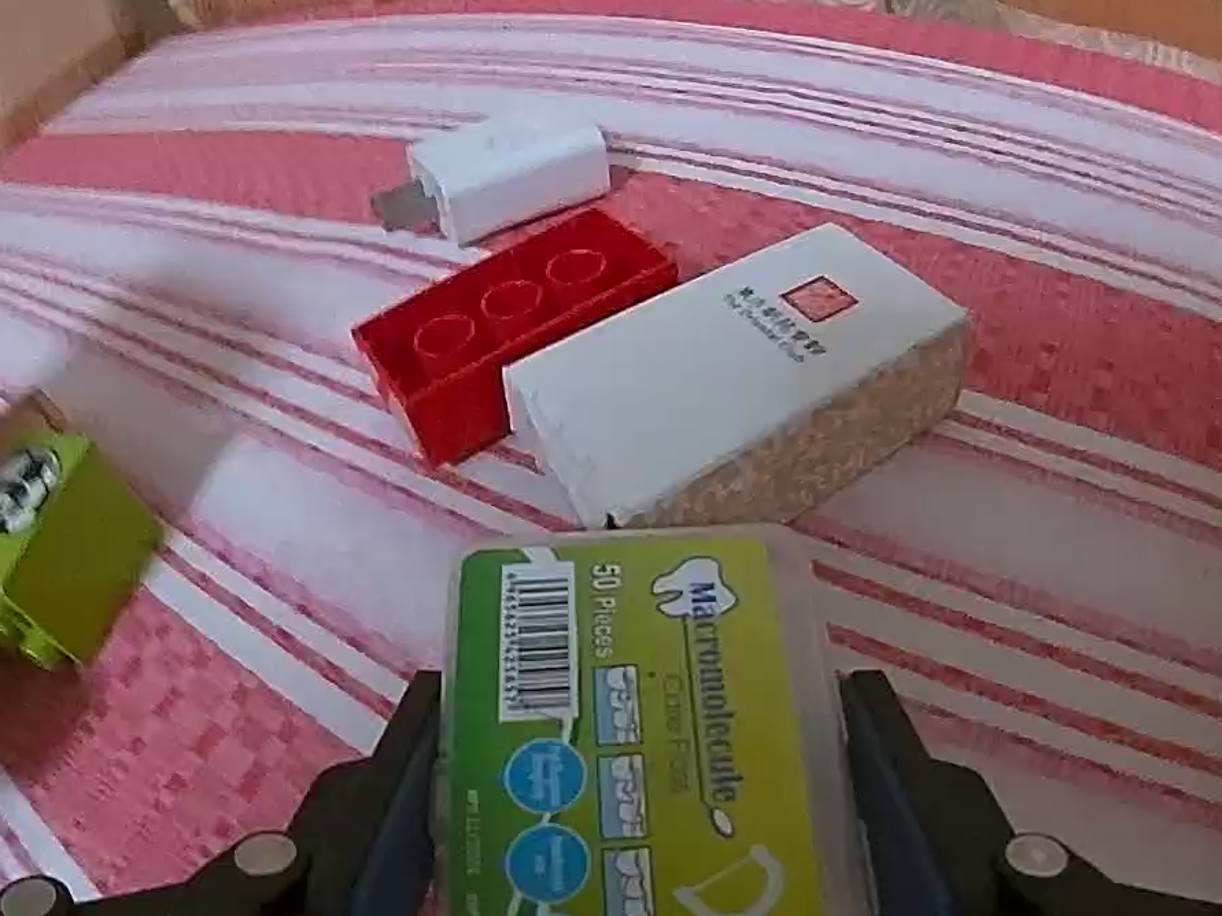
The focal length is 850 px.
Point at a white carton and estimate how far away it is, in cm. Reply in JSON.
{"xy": [727, 368], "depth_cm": 14.2}
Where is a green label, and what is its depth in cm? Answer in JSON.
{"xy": [634, 801], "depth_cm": 9.3}
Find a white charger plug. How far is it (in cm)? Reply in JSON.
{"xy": [513, 174], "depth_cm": 20.8}
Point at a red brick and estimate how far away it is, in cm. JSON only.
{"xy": [513, 328], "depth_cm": 16.6}
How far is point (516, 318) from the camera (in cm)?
16.5
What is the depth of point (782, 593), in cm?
11.0
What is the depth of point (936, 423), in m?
0.160
